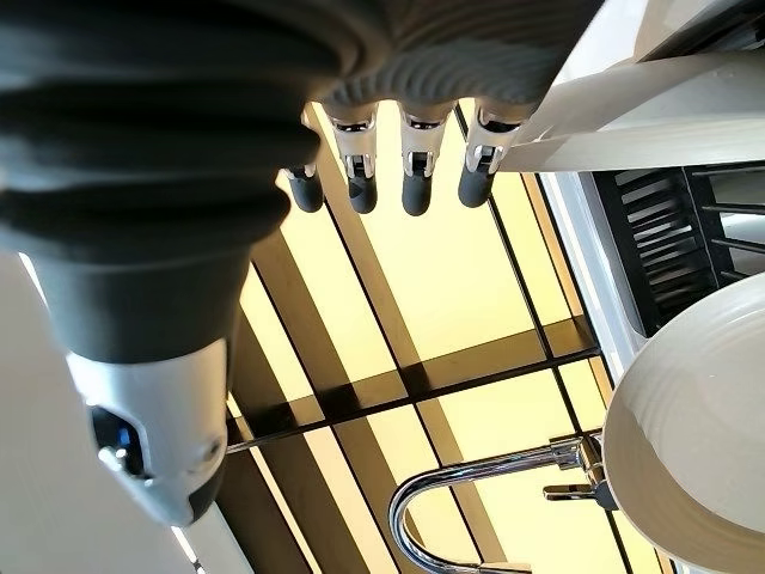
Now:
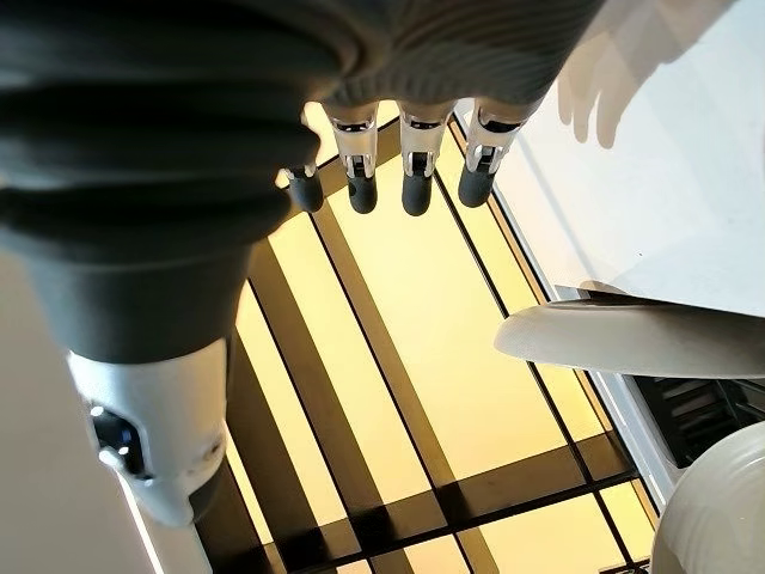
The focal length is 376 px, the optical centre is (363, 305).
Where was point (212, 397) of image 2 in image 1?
on the gripper
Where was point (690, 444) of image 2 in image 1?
[663, 313]
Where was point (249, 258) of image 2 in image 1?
on the gripper
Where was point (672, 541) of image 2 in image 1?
[630, 400]
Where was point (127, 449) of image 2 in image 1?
on the gripper
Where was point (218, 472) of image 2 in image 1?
on the gripper
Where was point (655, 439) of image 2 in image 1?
[625, 310]
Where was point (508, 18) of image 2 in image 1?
on the gripper
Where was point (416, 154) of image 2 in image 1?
on the gripper
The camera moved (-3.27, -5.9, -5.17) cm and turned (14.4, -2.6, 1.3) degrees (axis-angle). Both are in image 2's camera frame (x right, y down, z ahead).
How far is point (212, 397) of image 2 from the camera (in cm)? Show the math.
Match in image 1: it moves with the camera, so can't triangulate
Estimated depth ≈ 6.8 cm
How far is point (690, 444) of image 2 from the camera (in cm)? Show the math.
Match in image 1: (663, 313)
Lens distortion: small
Corrected for the turn = (663, 313) rotated by (-14.4, 2.6, -1.3) degrees = (705, 405)
Parallax in y = 405 − 444 = -39 px
Pixels from centre = 405 − 305 = 100 px
Depth = (focal length × move down − pixels from centre × move ahead) ÷ parallax = (376 × (-5.9) − 100 × (-5.17)) ÷ (-39) = (-2218.4 − (-517)) ÷ (-39) = -1701.4 ÷ (-39) = 43.6 cm
